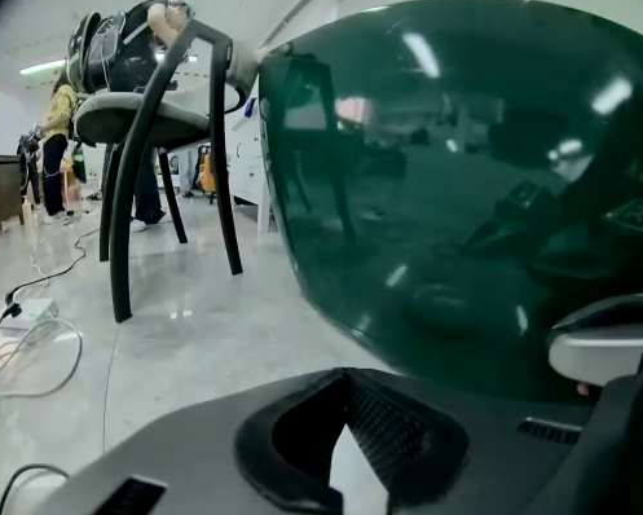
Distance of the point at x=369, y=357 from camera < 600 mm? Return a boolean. True
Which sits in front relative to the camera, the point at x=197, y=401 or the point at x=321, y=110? The point at x=197, y=401
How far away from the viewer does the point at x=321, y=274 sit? 402 mm
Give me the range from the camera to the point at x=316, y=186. 354 mm
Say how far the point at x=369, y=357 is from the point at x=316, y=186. 338 mm
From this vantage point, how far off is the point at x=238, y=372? 274 mm
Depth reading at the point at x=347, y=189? 313 mm
